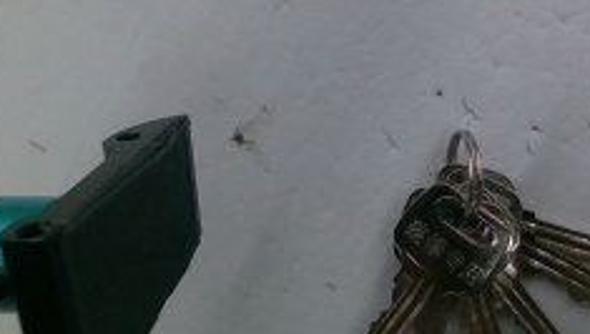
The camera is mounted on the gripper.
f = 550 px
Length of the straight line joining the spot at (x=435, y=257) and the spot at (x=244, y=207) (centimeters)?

5.2 centimeters

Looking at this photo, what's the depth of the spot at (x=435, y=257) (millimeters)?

125 millimeters

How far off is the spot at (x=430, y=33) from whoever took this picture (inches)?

5.4 inches

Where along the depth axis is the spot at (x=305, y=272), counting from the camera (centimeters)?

14.5 centimeters

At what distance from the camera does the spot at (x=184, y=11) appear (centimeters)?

15.3 centimeters

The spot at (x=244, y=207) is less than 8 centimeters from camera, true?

no

